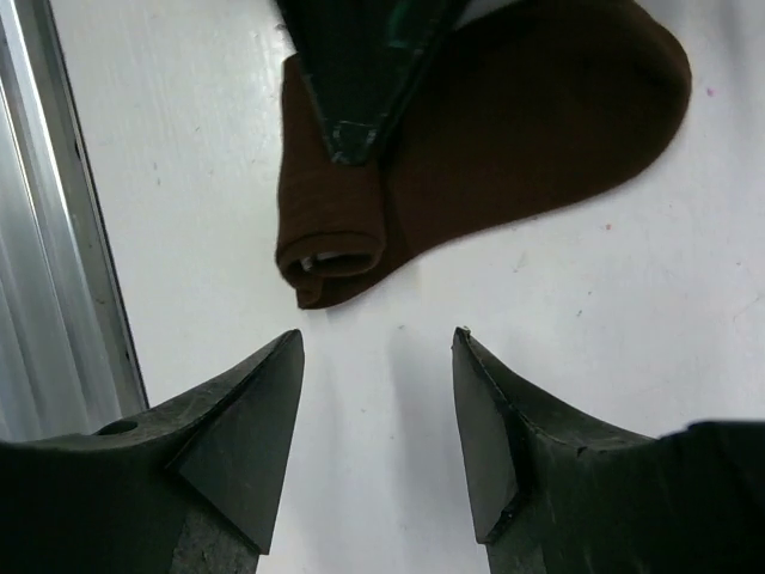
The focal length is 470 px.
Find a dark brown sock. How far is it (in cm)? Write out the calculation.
Position in the image: (551, 101)
Opposite edges: (279, 189), (690, 89)
Size in the image = √((690 - 279)² + (189 - 89)²) = 423 px
True size ≈ 17.2 cm
Distance = focal length × true size / size in the image = 470 × 17.2 / 423 = 19.1 cm
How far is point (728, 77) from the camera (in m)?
0.188
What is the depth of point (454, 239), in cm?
21.1
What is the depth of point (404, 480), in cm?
22.9
